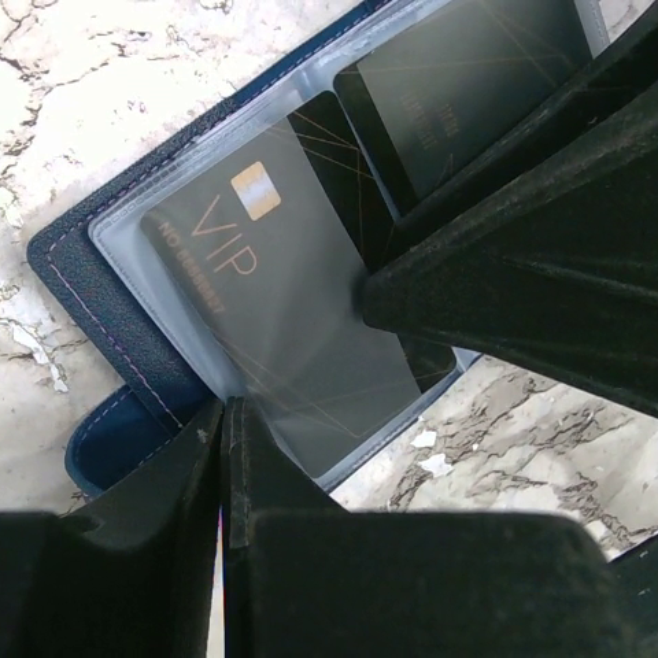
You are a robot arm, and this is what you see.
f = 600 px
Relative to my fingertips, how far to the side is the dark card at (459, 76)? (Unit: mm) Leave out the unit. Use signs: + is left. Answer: -59
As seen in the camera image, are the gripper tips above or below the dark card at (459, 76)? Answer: below
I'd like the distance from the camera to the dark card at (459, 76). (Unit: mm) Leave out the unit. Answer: 147
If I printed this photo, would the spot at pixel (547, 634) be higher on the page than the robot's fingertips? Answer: no
